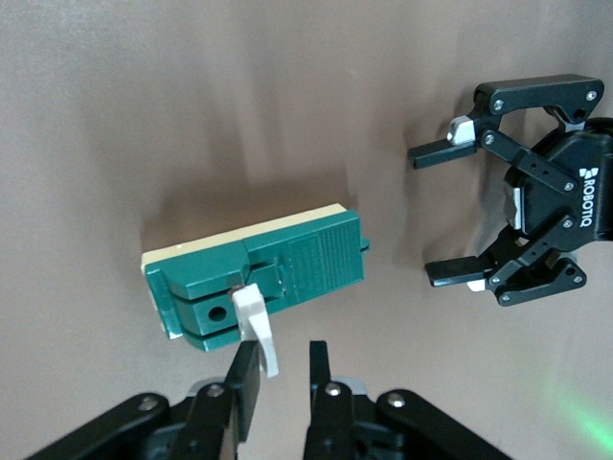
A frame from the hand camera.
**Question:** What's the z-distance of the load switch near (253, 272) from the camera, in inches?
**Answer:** Maybe 7.6 in.

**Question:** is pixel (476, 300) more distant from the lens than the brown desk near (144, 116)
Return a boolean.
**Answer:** true

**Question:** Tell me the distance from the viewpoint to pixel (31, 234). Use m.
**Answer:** About 0.180 m from the camera.

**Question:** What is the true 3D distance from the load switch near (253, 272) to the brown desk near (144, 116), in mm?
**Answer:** Roughly 94 mm in a straight line.

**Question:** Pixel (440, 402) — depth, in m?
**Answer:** It's 0.347 m away.

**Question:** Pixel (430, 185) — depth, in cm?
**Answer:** I'd estimate 25.4 cm.

